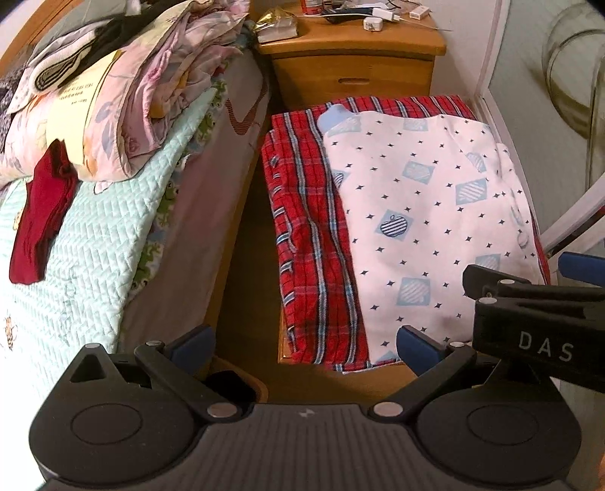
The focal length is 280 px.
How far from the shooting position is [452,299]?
0.641 feet

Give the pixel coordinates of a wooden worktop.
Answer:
(363, 378)

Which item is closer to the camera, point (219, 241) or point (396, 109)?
point (396, 109)

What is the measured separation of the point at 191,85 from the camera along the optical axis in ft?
1.326

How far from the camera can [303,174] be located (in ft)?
0.795

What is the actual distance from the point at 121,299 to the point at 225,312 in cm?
49.2

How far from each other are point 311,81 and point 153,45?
424 mm

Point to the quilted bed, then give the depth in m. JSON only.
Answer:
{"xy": [95, 242], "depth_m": 0.346}

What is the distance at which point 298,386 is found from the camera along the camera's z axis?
2.291 ft

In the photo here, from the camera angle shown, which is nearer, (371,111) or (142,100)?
(371,111)

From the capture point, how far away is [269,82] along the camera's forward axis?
0.666m

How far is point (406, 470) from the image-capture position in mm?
39

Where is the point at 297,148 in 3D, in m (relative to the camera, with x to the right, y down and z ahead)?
(-0.009, -0.106, 0.251)

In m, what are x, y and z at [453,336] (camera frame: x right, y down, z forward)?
(0.110, 0.056, 0.186)

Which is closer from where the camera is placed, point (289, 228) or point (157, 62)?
point (289, 228)

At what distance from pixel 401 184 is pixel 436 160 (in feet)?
0.171

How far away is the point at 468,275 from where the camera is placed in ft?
0.443

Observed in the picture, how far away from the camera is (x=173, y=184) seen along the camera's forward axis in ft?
1.283
